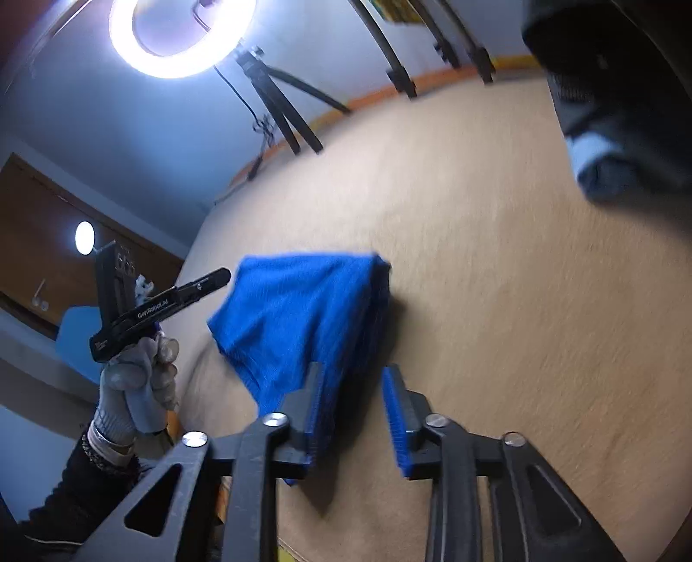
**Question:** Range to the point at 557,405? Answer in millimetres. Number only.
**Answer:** 100

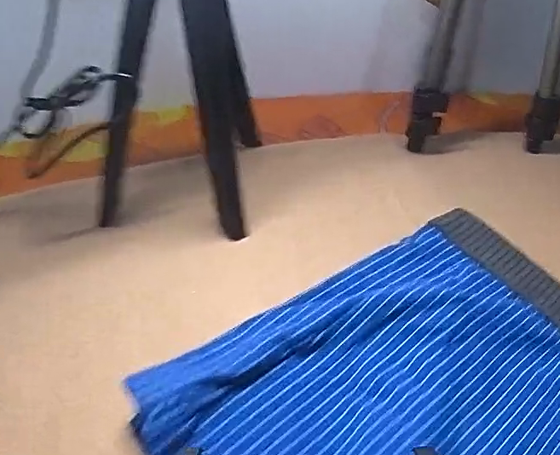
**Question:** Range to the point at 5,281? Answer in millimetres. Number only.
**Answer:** 262

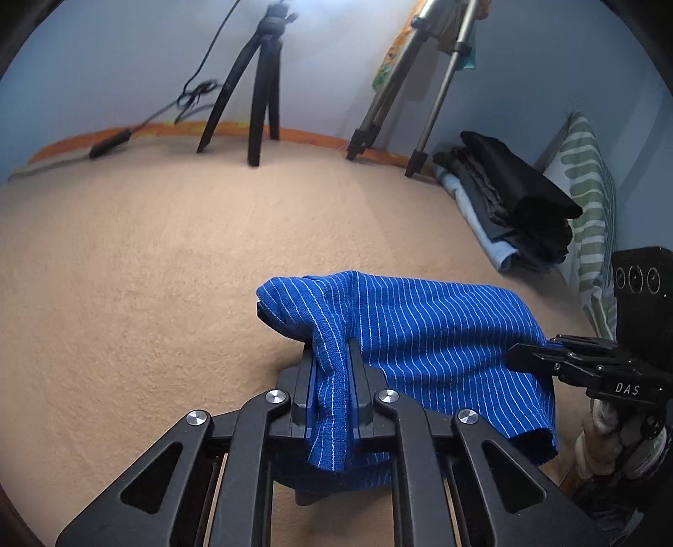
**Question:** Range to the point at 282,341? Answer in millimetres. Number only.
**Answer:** 156

